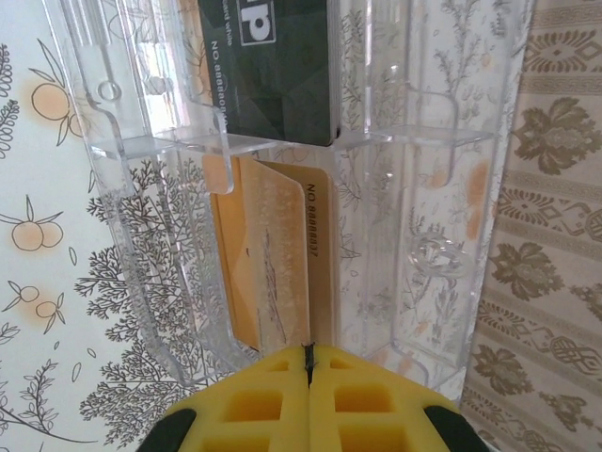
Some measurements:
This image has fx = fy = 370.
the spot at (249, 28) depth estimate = 10.5 centimetres
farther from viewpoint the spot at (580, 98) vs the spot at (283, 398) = The spot at (580, 98)
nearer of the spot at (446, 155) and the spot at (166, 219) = The spot at (166, 219)
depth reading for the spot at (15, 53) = 11.4 centimetres
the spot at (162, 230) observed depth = 15.9 centimetres
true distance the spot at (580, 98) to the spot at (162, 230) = 35.0 centimetres
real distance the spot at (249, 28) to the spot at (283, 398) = 9.7 centimetres
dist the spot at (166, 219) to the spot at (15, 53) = 7.5 centimetres
